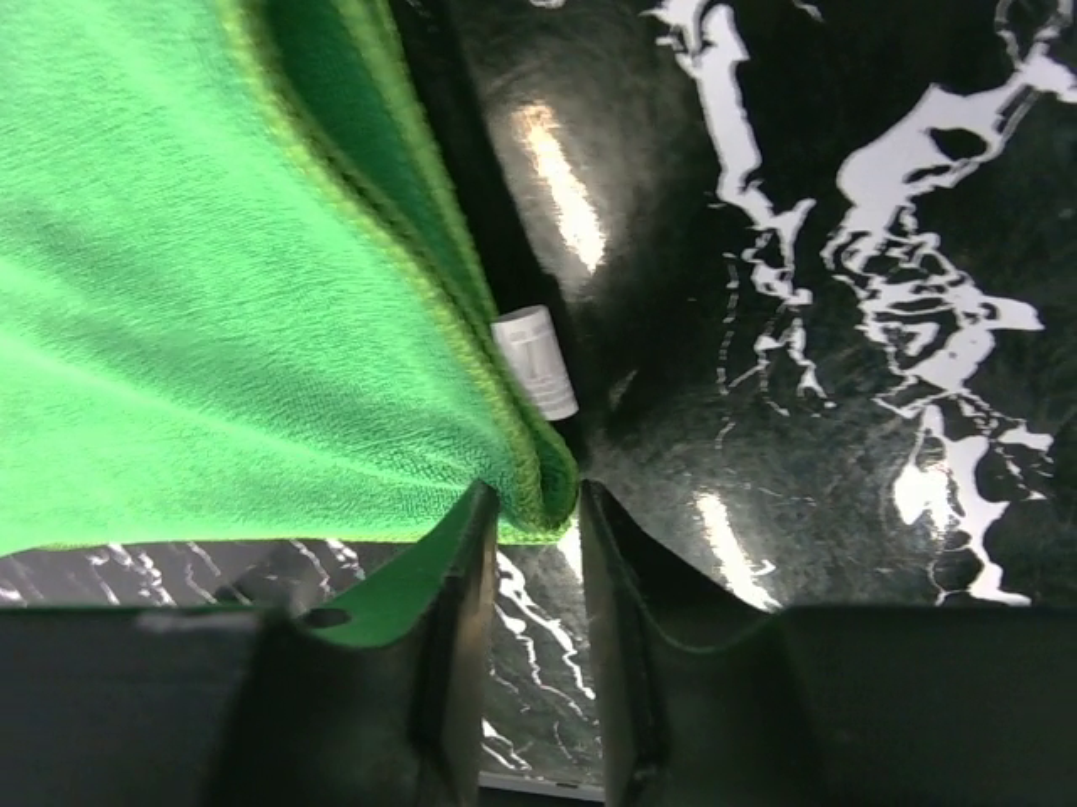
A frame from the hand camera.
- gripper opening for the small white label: 1 cm
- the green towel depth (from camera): 15 cm
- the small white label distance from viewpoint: 13 cm
